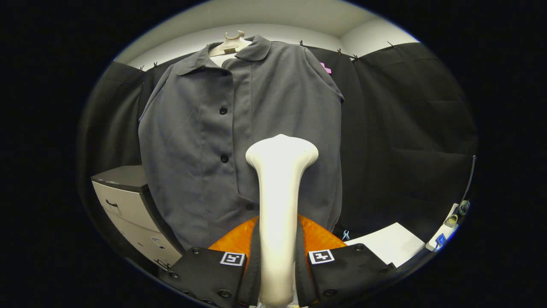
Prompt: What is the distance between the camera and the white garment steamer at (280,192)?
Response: 5.0 in

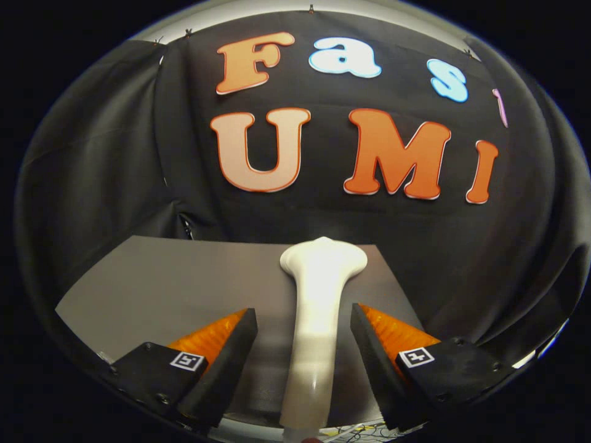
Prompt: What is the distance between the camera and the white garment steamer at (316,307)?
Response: 6.3 in

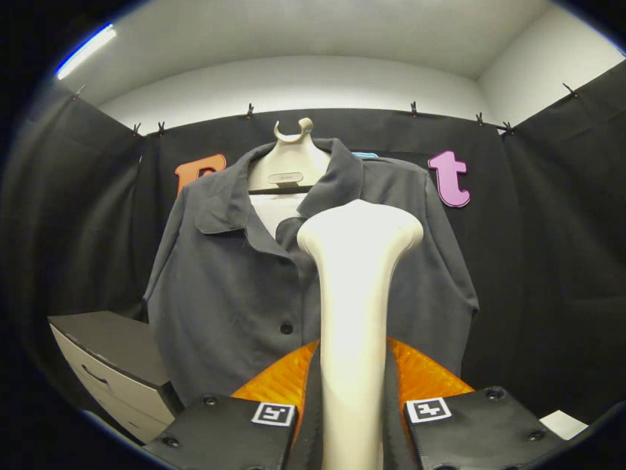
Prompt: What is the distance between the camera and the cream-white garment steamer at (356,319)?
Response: 4.4 in

